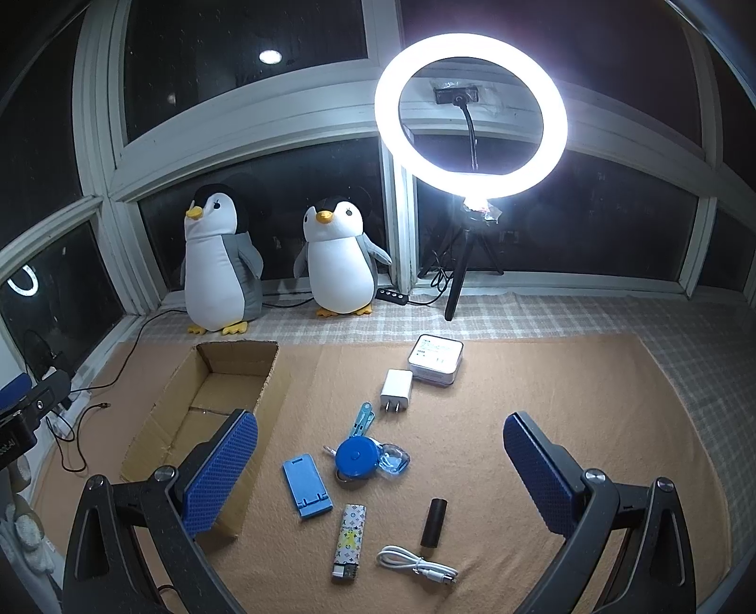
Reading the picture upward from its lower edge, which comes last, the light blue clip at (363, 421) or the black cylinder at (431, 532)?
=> the light blue clip
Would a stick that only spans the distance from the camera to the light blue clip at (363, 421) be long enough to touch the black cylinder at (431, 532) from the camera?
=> yes
